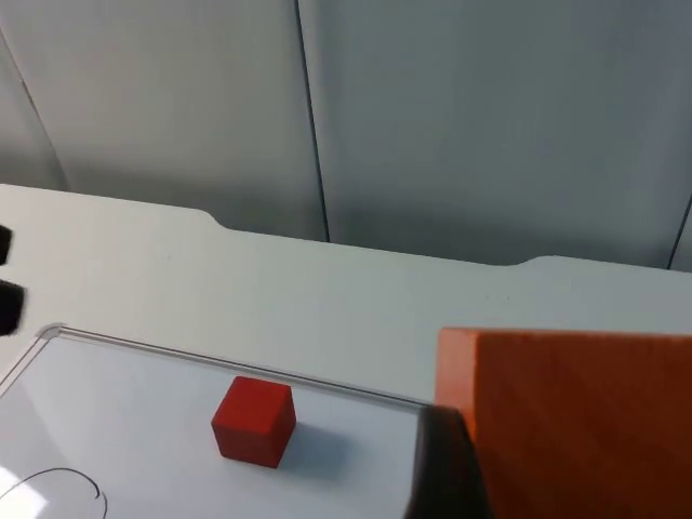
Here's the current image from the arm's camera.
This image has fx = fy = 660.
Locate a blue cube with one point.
I can't spot any blue cube.

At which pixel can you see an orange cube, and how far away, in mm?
(585, 421), 103 mm

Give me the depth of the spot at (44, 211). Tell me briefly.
I'd say 861 mm.

